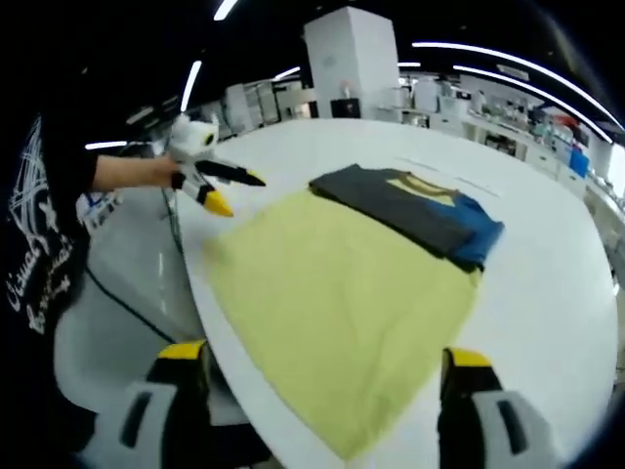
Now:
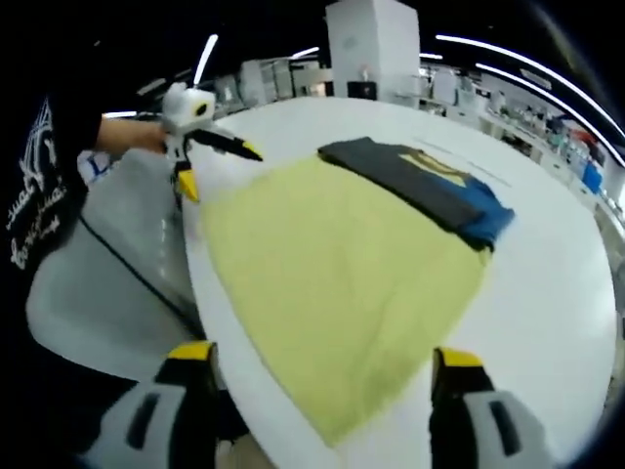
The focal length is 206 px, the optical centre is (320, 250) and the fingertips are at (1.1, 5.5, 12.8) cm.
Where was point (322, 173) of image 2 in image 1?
[314, 207]
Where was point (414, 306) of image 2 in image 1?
[410, 335]
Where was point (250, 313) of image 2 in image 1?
[260, 350]
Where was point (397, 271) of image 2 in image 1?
[393, 303]
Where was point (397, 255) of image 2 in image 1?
[392, 288]
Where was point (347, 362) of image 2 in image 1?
[353, 390]
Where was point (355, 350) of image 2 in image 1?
[360, 379]
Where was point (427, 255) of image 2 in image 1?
[420, 285]
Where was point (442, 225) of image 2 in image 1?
[433, 251]
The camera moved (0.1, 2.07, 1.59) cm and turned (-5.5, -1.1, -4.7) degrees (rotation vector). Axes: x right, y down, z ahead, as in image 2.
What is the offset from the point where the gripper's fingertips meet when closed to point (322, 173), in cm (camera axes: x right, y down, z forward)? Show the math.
Match in image 1: (314, 207)
Lens distortion: too large to triangulate
Estimated depth ≈ 31.1 cm
Right of the camera ≈ 0.3 cm
Down from the camera ≈ -12.2 cm
Offset = (right, down, depth) - fingertips = (0.3, -12.2, 31.1) - (1.1, 5.5, 12.8) = (-0.8, -17.7, 18.3) cm
Is that point where the fingertips would close? no
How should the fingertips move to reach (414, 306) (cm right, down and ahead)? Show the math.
Match in image 1: (410, 335)
Lens distortion: too large to triangulate
Estimated depth ≈ 15.0 cm
Right of the camera ≈ 7.6 cm
Down from the camera ≈ 4.5 cm
Offset = (right, down, depth) - fingertips = (7.6, 4.5, 15.0) - (1.1, 5.5, 12.8) = (6.5, -1.0, 2.2) cm
Is that point where the fingertips would close? no
